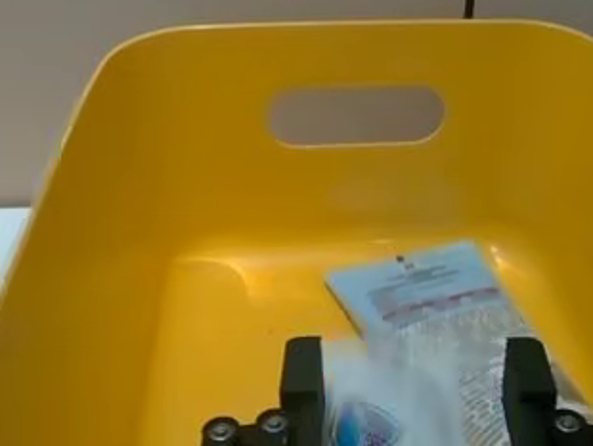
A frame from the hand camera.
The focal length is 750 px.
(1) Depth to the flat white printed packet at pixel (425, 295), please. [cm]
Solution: 32.5 centimeters.
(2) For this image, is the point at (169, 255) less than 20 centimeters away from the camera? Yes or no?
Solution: No
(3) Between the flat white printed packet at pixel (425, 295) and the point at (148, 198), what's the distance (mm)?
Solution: Roughly 128 millimeters.
